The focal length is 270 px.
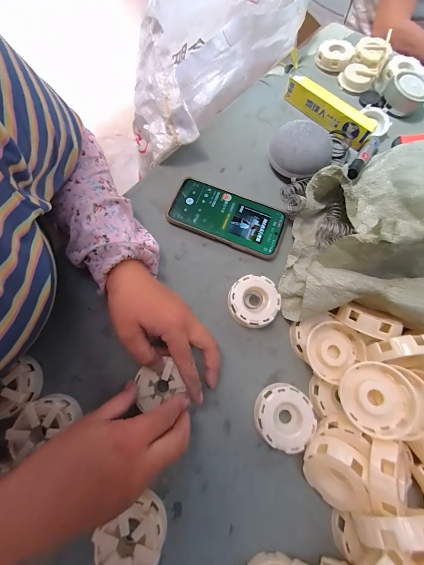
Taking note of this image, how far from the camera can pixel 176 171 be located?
15.96 inches

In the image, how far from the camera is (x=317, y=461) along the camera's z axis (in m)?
0.289

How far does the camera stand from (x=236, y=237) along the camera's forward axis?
0.372 m

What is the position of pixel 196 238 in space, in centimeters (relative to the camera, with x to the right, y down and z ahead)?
(-2.2, -6.6, 38.1)

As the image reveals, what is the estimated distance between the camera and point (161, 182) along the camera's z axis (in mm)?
396

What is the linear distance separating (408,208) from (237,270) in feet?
0.734

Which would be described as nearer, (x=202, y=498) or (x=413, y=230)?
(x=413, y=230)

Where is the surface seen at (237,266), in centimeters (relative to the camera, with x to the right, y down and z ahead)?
(3.6, -2.5, 37.1)

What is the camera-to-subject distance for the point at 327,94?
0.424 m

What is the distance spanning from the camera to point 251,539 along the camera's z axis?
307 millimetres

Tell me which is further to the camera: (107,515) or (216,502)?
(216,502)

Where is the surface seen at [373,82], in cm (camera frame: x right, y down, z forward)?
(30.0, -37.4, 46.3)

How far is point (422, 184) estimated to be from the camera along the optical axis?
1.022 feet

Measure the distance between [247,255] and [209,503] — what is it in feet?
0.950

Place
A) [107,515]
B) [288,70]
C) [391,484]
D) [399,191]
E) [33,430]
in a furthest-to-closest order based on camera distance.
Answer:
[288,70], [399,191], [33,430], [391,484], [107,515]

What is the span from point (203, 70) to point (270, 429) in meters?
0.567

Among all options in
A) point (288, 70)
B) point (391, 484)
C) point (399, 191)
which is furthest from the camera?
point (288, 70)

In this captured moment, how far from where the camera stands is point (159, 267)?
0.363 meters

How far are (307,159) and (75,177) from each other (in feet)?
1.040

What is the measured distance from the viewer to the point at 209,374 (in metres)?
0.323

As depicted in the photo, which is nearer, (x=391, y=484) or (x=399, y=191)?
(x=391, y=484)

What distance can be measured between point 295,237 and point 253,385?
20.3 cm

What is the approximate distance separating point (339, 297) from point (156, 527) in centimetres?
29.7
